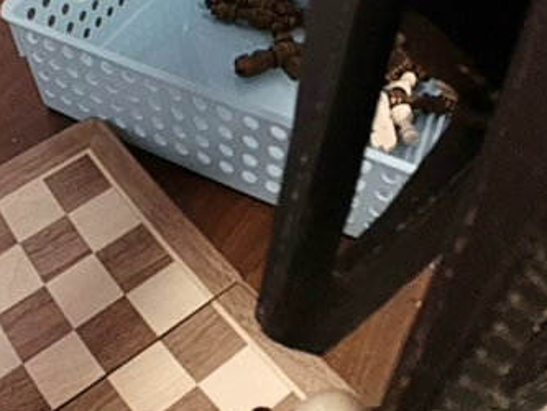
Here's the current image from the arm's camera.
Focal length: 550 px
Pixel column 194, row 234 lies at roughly twenty-nine centimetres from the camera.
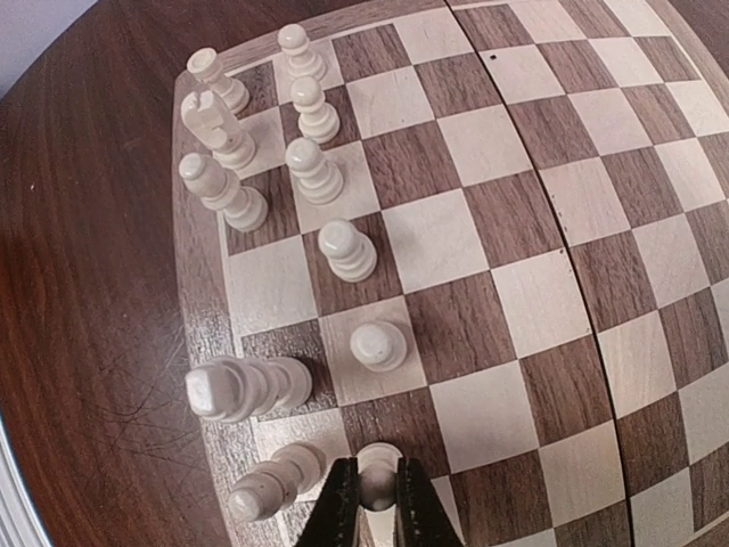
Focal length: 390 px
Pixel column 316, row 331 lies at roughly thirteen centimetres from the camera.
